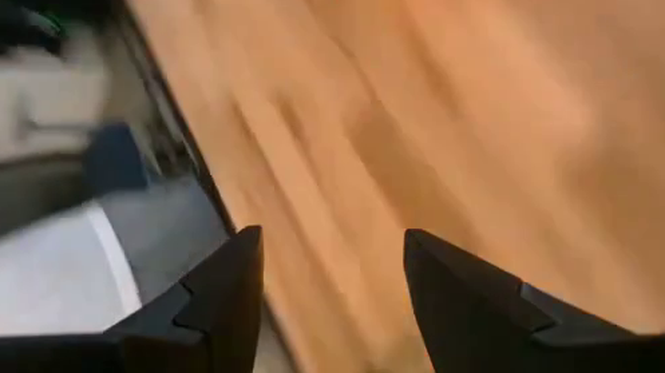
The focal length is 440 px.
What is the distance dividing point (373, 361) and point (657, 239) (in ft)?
0.671

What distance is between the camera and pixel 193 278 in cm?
7.4

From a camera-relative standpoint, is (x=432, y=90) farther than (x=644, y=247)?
Yes

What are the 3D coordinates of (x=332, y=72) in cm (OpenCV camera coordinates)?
(-0.1, -8.4, 31.7)

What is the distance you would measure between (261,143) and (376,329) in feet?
0.612

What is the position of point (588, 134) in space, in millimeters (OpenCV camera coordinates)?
(120, -25, 210)

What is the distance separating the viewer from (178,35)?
0.472 meters

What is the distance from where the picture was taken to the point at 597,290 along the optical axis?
0.218 m

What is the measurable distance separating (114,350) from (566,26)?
234 millimetres

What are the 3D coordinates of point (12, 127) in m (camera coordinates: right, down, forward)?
(-1.344, -0.246, 1.708)

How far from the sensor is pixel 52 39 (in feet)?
2.390

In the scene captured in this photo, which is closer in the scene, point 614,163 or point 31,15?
point 614,163

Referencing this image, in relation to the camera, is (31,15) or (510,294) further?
(31,15)

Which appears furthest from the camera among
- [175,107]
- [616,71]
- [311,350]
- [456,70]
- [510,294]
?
[175,107]

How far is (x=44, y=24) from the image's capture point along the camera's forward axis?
28.34 inches

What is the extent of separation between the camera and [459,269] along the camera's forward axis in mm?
83

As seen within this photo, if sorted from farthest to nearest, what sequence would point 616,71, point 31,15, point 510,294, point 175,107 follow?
point 31,15 > point 175,107 > point 616,71 > point 510,294

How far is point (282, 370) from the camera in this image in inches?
16.42

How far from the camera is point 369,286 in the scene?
1.062 feet

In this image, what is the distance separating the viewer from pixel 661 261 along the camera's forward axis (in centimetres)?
19.8

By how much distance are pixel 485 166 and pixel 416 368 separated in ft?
0.488

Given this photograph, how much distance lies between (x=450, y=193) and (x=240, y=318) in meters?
0.210

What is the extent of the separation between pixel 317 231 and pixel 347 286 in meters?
0.049
